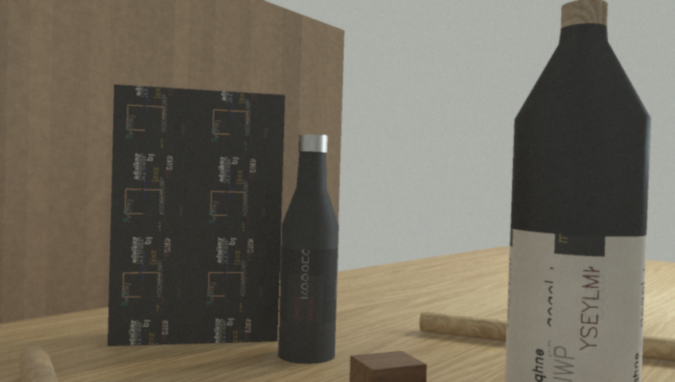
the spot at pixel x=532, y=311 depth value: 40.1 centimeters.
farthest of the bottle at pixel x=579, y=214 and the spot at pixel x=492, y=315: The spot at pixel x=492, y=315.
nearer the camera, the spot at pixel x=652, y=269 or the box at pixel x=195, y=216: The box at pixel x=195, y=216.
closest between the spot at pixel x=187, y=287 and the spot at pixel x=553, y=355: The spot at pixel x=553, y=355.
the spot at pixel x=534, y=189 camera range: 40.1 centimeters.
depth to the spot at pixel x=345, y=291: 102.2 centimeters.
